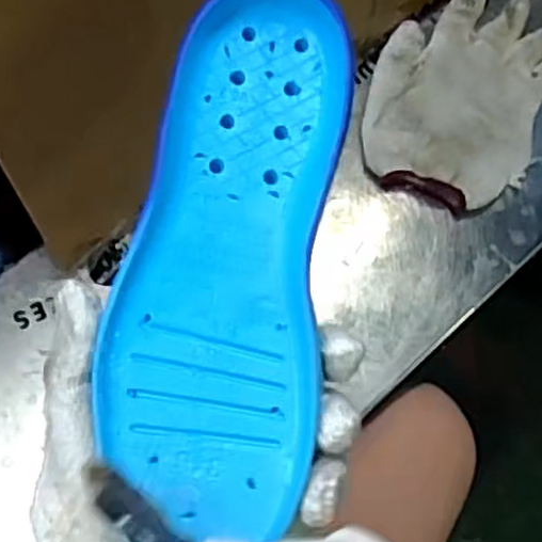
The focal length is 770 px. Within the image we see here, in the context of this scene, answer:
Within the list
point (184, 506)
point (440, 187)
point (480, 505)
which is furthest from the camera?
point (480, 505)

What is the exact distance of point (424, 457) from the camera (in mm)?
549

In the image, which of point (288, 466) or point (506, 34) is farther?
point (506, 34)

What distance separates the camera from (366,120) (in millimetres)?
595

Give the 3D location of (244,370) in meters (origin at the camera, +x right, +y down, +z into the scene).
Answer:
(-0.011, 0.041, 0.317)

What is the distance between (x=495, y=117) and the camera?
60.3 cm

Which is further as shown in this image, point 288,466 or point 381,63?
point 381,63

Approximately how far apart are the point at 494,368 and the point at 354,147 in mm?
767

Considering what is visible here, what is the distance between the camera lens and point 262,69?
1.068ft

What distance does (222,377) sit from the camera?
317 millimetres

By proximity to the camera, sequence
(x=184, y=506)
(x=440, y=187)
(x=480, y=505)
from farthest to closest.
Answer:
(x=480, y=505) → (x=440, y=187) → (x=184, y=506)

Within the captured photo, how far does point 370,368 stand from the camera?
54.3 centimetres

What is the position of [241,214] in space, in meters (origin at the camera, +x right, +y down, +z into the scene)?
(-0.012, -0.023, 0.319)

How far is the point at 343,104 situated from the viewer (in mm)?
311

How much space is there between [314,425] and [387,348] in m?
0.25

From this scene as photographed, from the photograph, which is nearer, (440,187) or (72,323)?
(72,323)

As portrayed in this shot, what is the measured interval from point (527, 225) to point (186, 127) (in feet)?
1.19

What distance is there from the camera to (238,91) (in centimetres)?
32.4

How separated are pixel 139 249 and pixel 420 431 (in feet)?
1.04

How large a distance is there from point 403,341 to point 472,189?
12.8 centimetres

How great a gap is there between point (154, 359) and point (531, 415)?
1.08 m

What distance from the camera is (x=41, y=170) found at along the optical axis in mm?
443

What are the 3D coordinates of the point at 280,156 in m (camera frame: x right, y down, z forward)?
(0.004, -0.048, 0.323)
